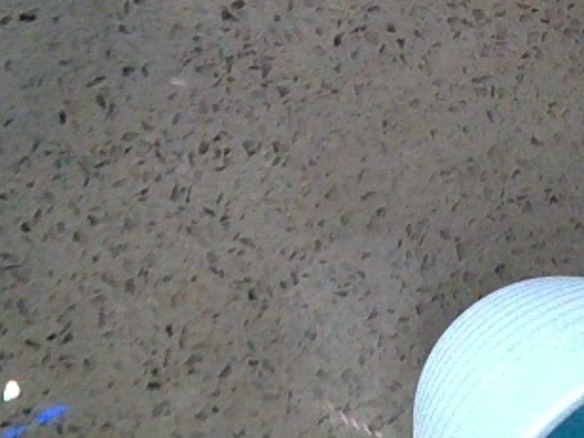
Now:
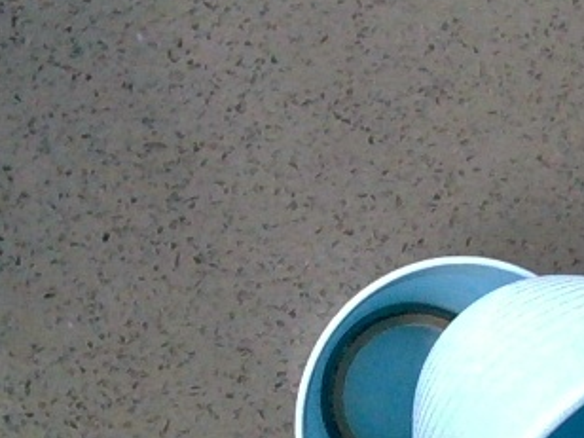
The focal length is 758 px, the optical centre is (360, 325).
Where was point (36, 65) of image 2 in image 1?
out of view
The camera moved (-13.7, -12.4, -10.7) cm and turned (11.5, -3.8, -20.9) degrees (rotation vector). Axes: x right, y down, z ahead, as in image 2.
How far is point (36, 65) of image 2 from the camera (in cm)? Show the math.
Same point in image 1: out of view, so can't triangulate
Estimated depth ≈ 24.1 cm
